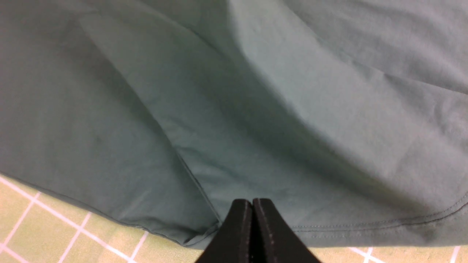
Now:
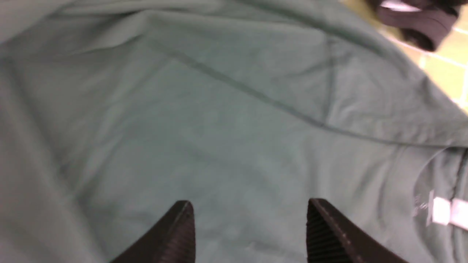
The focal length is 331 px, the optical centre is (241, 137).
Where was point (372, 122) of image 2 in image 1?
out of view
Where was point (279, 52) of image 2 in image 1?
out of view
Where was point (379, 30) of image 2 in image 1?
out of view
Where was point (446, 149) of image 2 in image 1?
out of view
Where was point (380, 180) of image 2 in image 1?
out of view
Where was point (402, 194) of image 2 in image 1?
out of view
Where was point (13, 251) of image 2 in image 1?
[170, 84]
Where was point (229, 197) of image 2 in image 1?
[375, 54]
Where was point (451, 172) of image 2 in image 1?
out of view
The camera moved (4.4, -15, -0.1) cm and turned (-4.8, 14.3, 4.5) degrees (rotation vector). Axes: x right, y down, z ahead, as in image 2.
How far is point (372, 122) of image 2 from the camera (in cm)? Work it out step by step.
Match in image 1: out of view, so can't triangulate
Depth by eye ≈ 31.8 cm
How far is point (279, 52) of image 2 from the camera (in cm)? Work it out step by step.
Match in image 1: out of view, so can't triangulate
Depth by eye ≈ 32.9 cm
